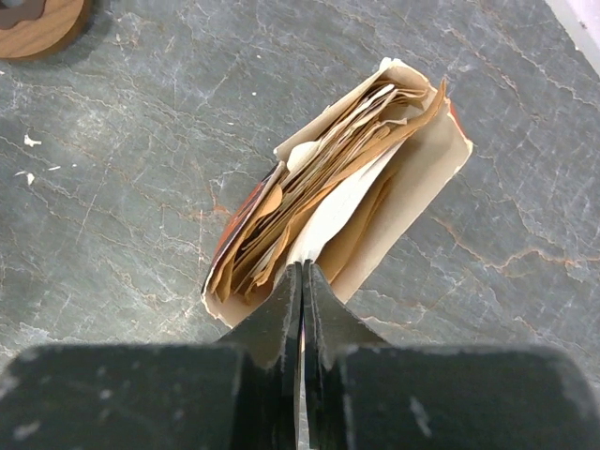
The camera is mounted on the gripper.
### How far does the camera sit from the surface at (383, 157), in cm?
Depth: 17.9 cm.

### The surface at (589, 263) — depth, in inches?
Its depth is about 14.0 in.

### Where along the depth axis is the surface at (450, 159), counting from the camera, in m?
I'd estimate 0.189 m.

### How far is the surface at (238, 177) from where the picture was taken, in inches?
The depth is 11.8 in.

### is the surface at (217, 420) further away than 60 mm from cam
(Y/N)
N

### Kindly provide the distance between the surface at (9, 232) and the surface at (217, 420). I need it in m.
I'd say 0.319 m.

